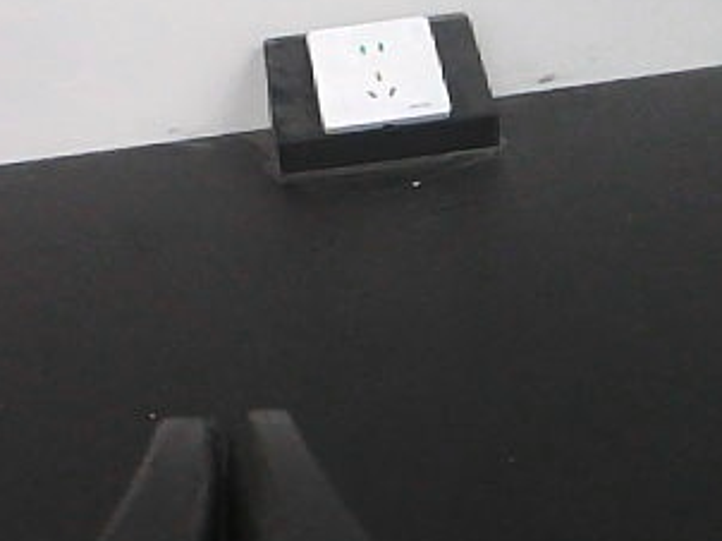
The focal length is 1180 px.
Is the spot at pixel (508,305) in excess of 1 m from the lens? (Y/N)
N
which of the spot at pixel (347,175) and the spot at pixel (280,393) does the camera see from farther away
the spot at pixel (347,175)
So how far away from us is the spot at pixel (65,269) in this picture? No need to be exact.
0.69 m
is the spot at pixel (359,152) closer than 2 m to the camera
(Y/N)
Y
